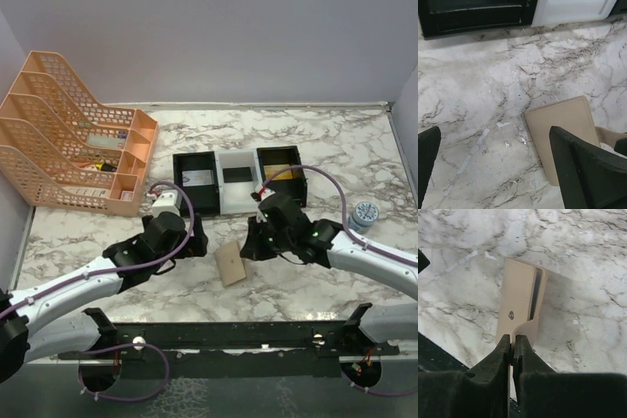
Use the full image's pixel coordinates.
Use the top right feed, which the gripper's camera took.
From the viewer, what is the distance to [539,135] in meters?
0.24

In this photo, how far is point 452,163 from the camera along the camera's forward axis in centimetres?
20.9

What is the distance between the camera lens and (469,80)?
22.0 centimetres

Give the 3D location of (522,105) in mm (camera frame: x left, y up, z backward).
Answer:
(0, -2, -249)

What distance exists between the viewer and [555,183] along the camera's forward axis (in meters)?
0.26

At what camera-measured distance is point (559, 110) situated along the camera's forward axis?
245 millimetres

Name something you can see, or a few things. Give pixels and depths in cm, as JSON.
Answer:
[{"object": "holder", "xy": [561, 119], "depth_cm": 24.5}]

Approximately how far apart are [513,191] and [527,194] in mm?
22

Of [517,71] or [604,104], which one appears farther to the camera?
[604,104]

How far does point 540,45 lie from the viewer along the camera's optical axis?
261mm

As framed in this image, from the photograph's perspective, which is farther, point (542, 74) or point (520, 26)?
point (542, 74)

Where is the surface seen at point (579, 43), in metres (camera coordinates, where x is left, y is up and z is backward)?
(-0.084, 0.091, -0.290)

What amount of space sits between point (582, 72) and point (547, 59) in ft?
0.20

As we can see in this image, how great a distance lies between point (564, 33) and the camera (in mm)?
279

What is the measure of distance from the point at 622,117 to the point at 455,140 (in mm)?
269

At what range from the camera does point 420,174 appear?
107 mm

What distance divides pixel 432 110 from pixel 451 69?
0.169 ft
